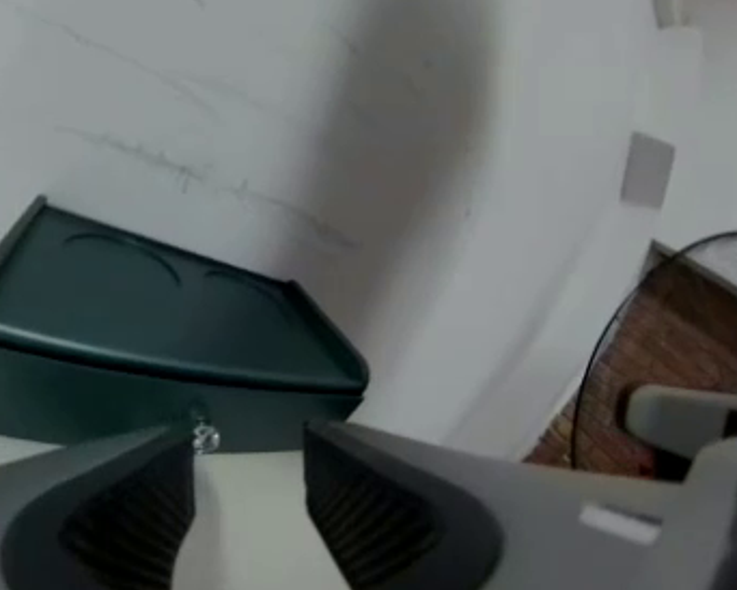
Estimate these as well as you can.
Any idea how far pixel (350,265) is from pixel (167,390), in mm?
259 millimetres
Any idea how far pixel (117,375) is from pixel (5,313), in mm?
55 millimetres
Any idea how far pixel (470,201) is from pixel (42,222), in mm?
480 millimetres
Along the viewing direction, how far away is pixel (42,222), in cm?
12.8 centimetres
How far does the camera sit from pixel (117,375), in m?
0.110 metres
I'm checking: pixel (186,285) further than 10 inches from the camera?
no
